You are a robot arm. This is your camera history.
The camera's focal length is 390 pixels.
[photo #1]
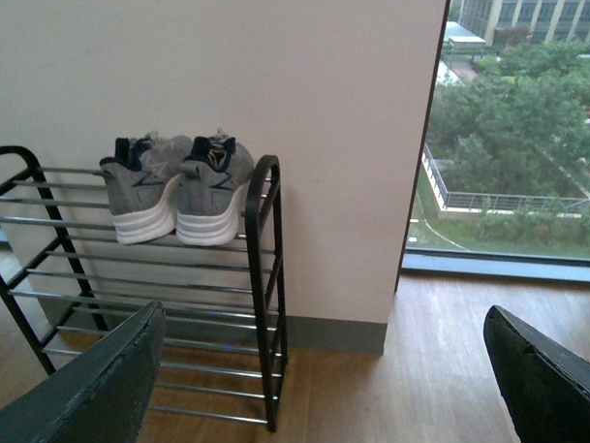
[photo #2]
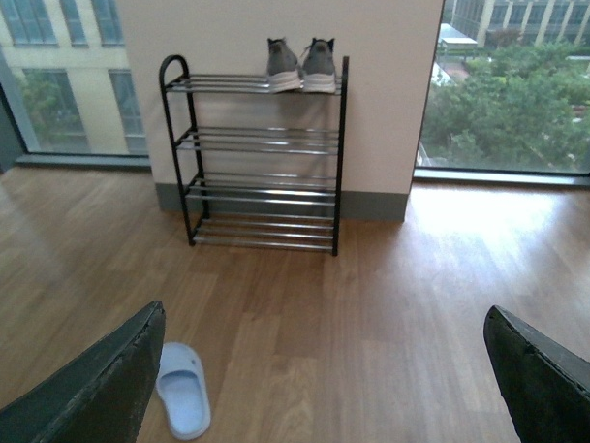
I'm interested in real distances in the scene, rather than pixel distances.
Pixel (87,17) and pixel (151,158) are 61.2 centimetres apart.
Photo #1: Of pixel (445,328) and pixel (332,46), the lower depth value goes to pixel (332,46).
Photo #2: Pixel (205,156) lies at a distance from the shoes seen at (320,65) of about 47.4 centimetres.
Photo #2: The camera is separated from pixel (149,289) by 96.4 centimetres.
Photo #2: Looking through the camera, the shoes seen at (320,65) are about 91.5 centimetres away.
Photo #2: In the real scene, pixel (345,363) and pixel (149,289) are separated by 52.2 centimetres, point to point.
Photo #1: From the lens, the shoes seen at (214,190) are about 50.5 centimetres away.
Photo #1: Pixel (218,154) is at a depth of 51.2 centimetres.
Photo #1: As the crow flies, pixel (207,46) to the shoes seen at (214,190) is 20.2 centimetres.
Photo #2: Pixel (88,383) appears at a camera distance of 6.8 centimetres.
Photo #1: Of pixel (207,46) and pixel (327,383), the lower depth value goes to pixel (207,46).
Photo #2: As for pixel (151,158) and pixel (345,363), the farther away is pixel (151,158).
